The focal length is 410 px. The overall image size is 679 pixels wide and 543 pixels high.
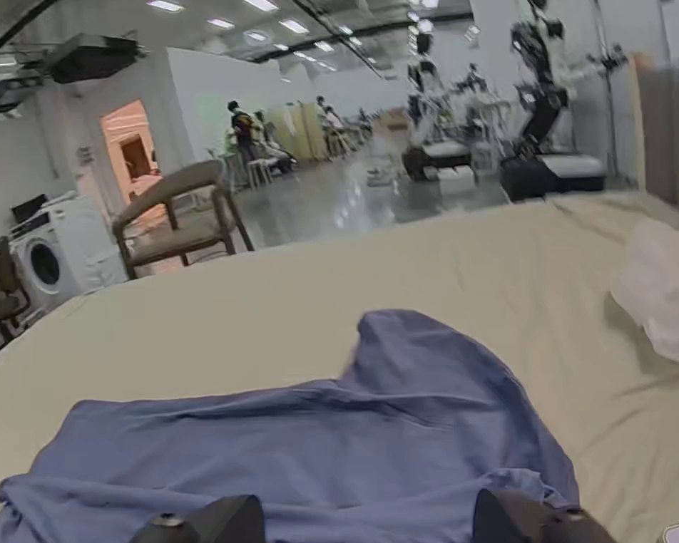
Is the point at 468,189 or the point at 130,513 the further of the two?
the point at 468,189

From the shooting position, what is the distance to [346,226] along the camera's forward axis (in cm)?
320.6

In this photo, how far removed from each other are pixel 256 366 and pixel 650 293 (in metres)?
0.534

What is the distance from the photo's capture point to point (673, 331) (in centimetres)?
34.9

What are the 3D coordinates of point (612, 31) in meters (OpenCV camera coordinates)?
(2.015, -1.935, 2.313)

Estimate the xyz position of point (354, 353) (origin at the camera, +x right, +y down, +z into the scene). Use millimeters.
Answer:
(20, 109, 536)

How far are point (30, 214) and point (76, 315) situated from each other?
7317 mm

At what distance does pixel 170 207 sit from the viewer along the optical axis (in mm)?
2184

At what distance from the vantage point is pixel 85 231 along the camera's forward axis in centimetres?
284.2

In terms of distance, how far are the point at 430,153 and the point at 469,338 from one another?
3.726m

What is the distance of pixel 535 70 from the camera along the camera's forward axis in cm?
227.3

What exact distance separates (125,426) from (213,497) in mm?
228

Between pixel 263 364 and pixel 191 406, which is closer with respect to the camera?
pixel 191 406

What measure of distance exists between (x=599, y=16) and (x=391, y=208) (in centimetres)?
245.8

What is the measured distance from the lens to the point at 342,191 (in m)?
4.691

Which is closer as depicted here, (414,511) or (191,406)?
(414,511)

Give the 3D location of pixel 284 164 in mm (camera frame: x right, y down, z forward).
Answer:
(-1041, -1998, 7426)

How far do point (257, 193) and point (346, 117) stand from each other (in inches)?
95.14

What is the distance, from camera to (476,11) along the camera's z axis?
4982 millimetres

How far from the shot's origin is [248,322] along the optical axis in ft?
2.306

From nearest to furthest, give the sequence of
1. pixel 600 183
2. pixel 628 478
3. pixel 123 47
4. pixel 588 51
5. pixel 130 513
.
pixel 628 478
pixel 130 513
pixel 600 183
pixel 588 51
pixel 123 47

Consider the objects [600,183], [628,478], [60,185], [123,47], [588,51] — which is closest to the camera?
[628,478]

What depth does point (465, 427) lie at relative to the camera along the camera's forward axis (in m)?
0.362
